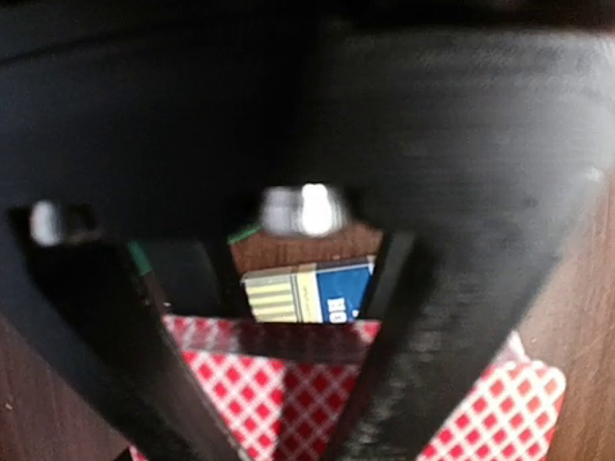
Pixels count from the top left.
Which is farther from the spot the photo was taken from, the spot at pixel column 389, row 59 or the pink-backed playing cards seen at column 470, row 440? The pink-backed playing cards seen at column 470, row 440
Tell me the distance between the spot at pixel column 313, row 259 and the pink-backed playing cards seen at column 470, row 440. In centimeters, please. 15.9 cm
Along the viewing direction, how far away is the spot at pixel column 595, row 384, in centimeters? 22.2 cm
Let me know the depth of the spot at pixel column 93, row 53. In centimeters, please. 2.5 cm
